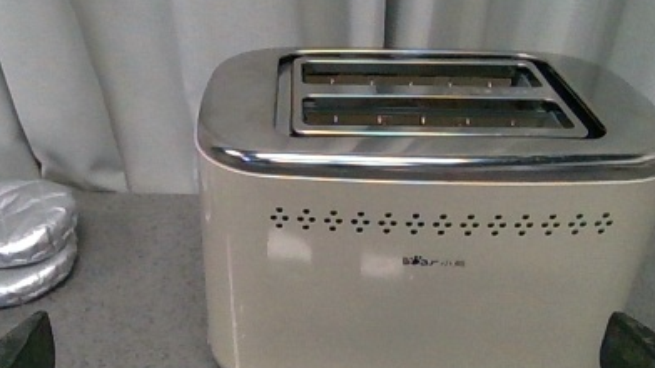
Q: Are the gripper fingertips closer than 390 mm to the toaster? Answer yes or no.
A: Yes.
